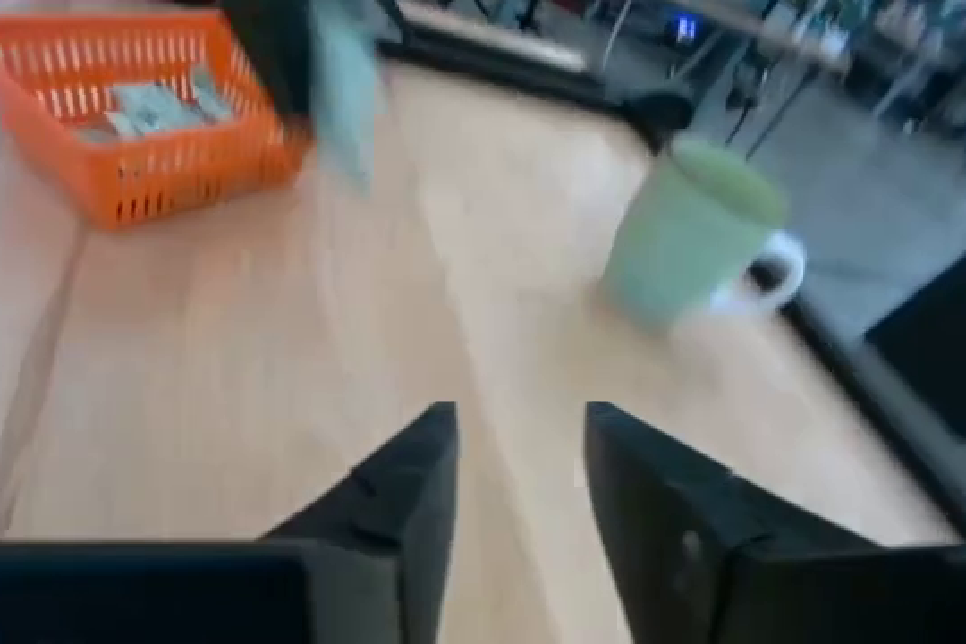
(1) need width of the green cup at [707, 211]
Report lengths in millimeters.
Solution: 117mm
(2) Find the distance between the green cup at [707, 211] and the camera. Report lengths in millimeters.
Solution: 331mm
